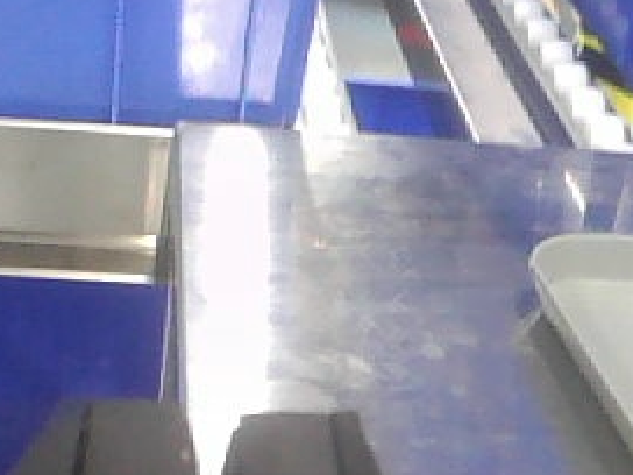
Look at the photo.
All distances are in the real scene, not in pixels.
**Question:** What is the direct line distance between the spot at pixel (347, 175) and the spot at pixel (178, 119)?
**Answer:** Roughly 10.8 cm.

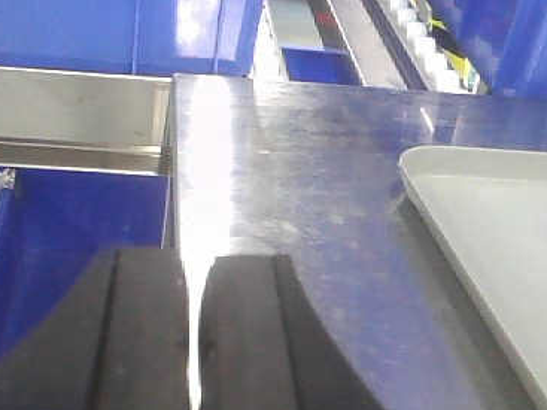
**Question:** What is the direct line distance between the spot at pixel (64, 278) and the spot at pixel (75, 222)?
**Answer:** Roughly 8.8 cm.

